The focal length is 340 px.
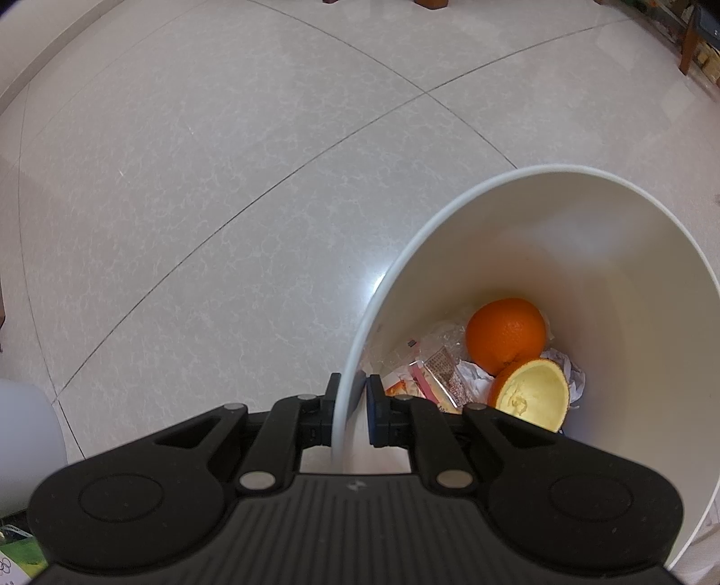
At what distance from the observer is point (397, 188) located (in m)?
0.402

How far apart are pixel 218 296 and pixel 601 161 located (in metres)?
0.616

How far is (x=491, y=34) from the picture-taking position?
48.8 centimetres

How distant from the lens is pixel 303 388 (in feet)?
1.164

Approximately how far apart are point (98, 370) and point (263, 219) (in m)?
0.319

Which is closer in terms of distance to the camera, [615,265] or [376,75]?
[615,265]

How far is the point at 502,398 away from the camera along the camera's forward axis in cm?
22.2

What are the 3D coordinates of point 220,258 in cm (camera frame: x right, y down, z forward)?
(-16.7, -5.1, 38.9)

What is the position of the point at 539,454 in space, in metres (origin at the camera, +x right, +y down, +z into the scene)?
(0.040, 0.033, 0.059)

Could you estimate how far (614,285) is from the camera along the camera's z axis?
173 millimetres

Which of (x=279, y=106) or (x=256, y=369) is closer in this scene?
(x=256, y=369)

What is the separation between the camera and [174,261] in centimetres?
39.2

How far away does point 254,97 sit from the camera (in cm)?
45.0

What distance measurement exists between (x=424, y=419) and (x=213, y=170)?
45.2cm

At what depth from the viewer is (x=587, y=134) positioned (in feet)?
1.395

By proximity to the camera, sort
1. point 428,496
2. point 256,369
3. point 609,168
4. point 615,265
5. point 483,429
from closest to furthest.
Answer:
point 428,496, point 483,429, point 615,265, point 256,369, point 609,168

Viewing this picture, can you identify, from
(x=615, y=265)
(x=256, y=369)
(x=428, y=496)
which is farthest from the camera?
(x=256, y=369)

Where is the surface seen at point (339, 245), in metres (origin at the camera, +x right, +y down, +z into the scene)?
(-0.019, -0.063, 0.387)

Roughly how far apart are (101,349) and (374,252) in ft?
1.310

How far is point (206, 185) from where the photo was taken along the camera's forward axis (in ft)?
1.360

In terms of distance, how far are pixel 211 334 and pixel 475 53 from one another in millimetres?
641

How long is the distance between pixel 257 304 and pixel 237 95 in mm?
360

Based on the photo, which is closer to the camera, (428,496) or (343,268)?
(428,496)
